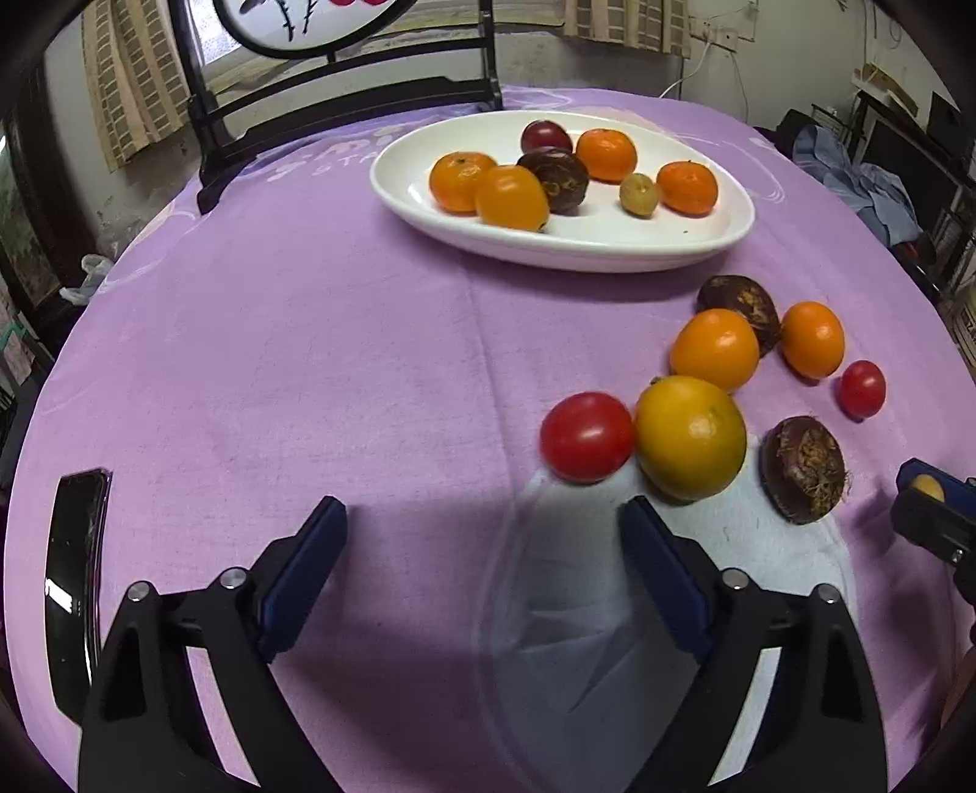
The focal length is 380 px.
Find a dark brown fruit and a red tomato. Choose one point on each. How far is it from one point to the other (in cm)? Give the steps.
Dark brown fruit: pixel (737, 293), depth ≈ 13.8 cm
Red tomato: pixel (587, 433), depth ≈ 10.7 cm
Difference in the image plane ≈ 10.4 cm
Depth difference = 13.8 - 10.7 = 3.1 cm
Distance = sqrt(difference in the image plane^2 + depth difference^2) = sqrt(10.4^2 + 3.1^2) = 10.9 cm
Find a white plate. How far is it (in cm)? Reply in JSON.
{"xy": [618, 249], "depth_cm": 13.2}
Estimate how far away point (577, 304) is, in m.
0.16
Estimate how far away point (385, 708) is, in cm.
8.2
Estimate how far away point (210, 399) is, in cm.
14.6
